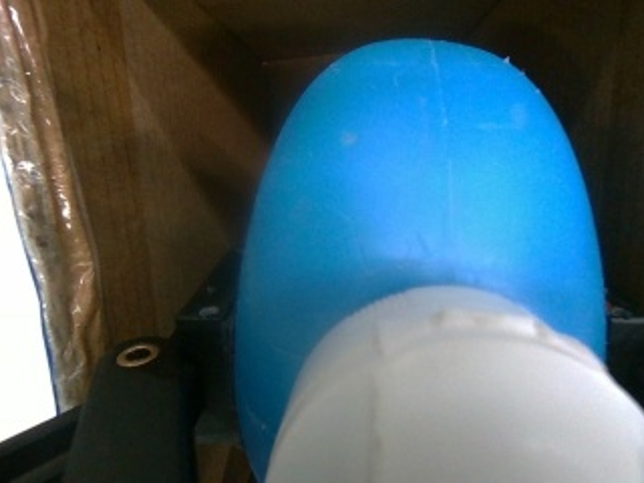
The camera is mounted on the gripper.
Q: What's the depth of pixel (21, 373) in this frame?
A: It's about 27.6 centimeters away.
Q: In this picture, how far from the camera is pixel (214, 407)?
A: I'd estimate 8.3 centimeters.
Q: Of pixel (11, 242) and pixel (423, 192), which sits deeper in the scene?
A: Probably pixel (11, 242).
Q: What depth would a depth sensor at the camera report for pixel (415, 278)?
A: Roughly 6.7 centimeters.
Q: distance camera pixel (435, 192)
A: Close to 6.8 centimeters.
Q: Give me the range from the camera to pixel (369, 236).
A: The depth is 6.8 centimeters.
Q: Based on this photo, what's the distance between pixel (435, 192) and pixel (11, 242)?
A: 27.1 centimeters or so.
